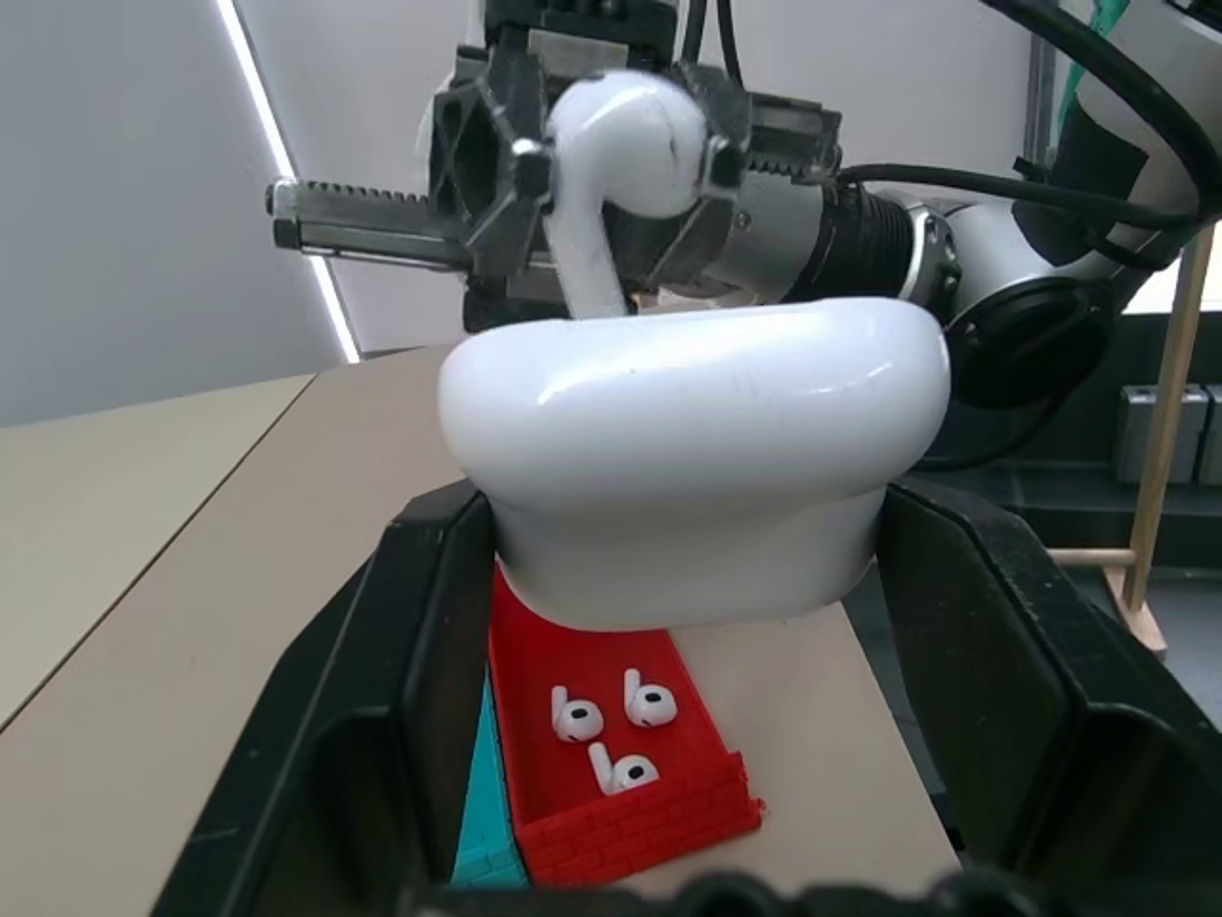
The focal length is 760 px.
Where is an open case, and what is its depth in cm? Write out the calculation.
Location: (694, 449)
Edges: (476, 485), (925, 451)
Span in the image = √((925 - 476)² + (485 - 451)²) = 450 px
Actual span ≈ 4.9 cm
Distance = focal length × actual span / span in the image = 760 × 4.9 / 450 = 8.3 cm
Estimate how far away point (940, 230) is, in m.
0.274
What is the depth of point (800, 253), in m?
0.259
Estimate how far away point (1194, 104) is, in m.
0.211
